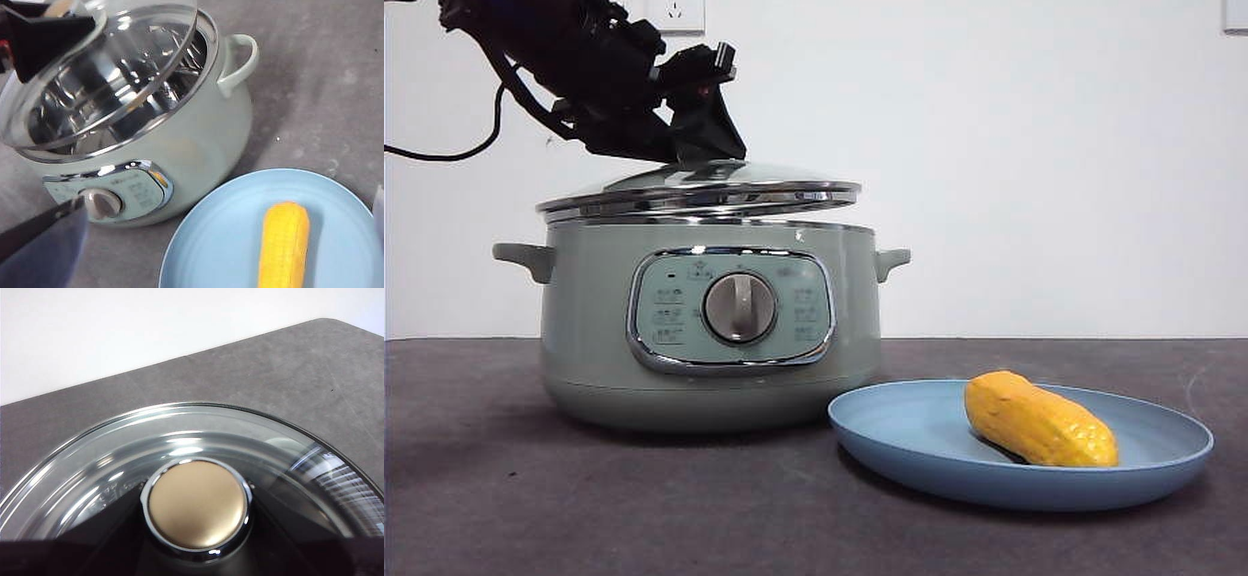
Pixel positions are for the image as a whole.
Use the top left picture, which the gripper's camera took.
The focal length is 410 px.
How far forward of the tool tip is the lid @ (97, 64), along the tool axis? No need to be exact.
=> The lid @ (97, 64) is 39 centimetres ahead.
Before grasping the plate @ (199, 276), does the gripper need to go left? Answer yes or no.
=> yes
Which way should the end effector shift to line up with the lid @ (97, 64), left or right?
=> The answer is left.
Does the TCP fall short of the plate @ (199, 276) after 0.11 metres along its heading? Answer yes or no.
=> yes
